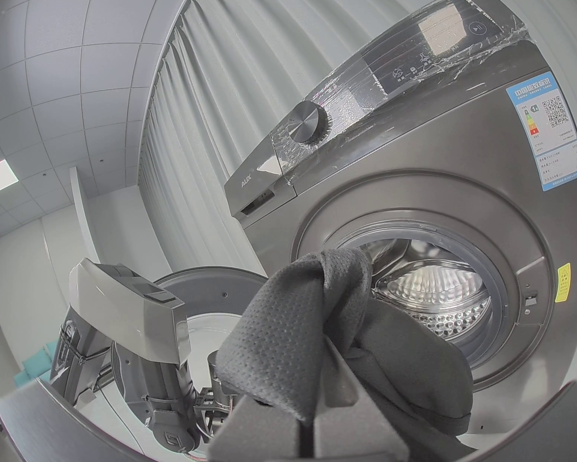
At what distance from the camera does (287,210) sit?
348mm

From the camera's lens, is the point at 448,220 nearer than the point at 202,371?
Yes

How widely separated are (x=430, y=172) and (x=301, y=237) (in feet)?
0.781

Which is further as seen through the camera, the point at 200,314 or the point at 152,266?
the point at 152,266

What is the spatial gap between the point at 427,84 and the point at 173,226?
2976 mm

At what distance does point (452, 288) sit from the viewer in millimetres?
427

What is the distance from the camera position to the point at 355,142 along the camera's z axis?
22.0cm

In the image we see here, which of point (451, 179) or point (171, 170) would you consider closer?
point (451, 179)

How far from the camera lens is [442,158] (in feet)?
0.538

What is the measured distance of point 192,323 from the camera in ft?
1.045

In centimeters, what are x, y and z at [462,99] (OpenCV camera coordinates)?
(17.1, -13.2, 12.5)

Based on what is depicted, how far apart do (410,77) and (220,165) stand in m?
1.333

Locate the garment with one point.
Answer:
(301,332)

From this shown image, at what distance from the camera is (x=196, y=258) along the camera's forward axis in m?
2.258

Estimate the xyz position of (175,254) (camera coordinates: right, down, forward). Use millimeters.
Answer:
(-1818, 370, 2886)

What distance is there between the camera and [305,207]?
318 millimetres

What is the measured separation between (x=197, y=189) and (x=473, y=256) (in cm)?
185.8

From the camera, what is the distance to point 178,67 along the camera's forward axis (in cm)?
133.9
